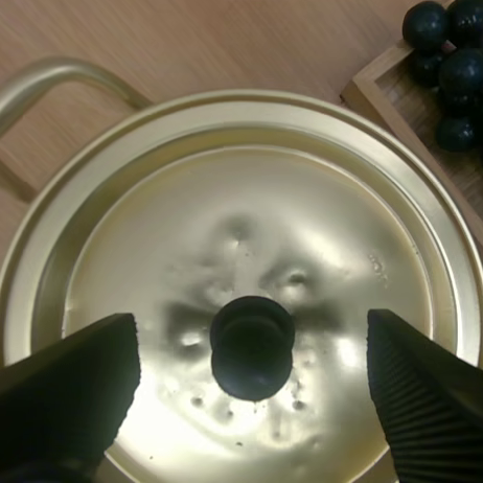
Prompt: Estimate the distance from the camera to the black knob.
Response: 11.3 centimetres.

Prompt: gripper aperture needed for the black knob?
Response: 2.3 centimetres.

Prompt: What would the black knob measure tip to tip?
Response: 3.3 centimetres.

